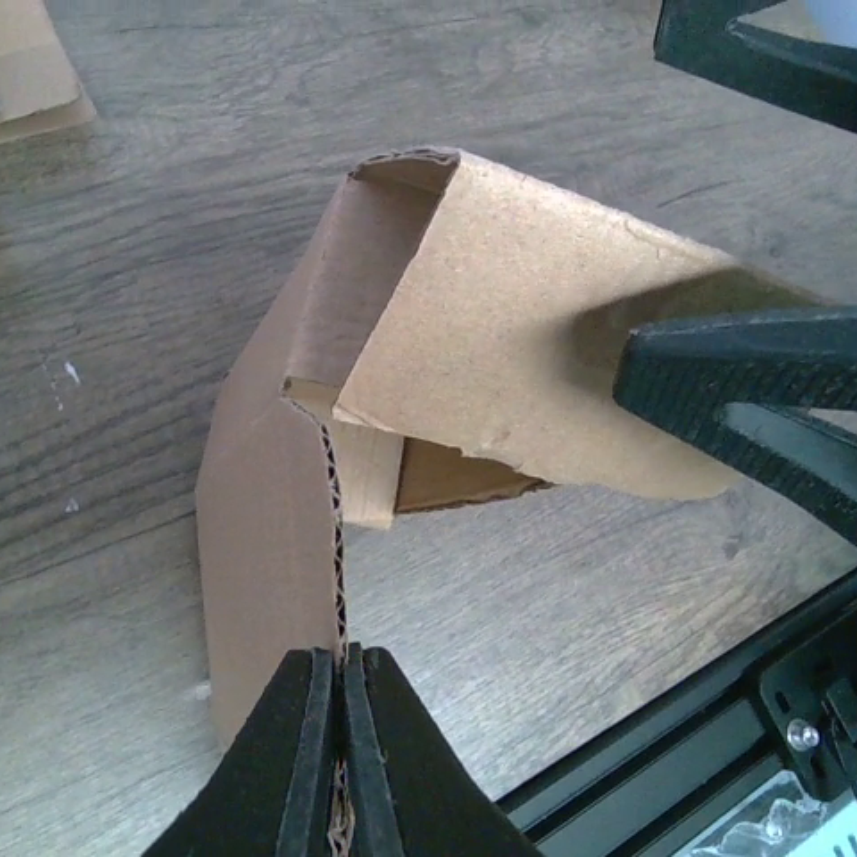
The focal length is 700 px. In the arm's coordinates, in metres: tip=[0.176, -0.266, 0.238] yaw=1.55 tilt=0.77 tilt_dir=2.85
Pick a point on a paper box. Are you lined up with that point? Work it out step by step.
Paper box: at (427, 366)
Spot straight below the gripper: (212, 667)
Offset right in the picture ≈ 0.017 m
Offset up in the picture ≈ 0.050 m
Picture right, in the arm's axes = (cos(yaw), sin(yaw)) = (cos(1.55), sin(1.55)) = (0.021, 1.000)
Picture up, in the arm's axes = (-sin(yaw), cos(yaw)) = (-1.000, 0.021)
Move = offset right * picture right + offset up * picture up = 0.017 * (0.021, 1.000) + 0.050 * (-1.000, 0.021) = (-0.050, 0.018) m
Target = tip + move = (0.176, -0.266) + (-0.050, 0.018) = (0.126, -0.248) m
Length of the move = sqrt((-0.050)^2 + 0.018^2) = 0.053 m
Lined up (within 0.02 m)? 0.053 >= 0.02, so no
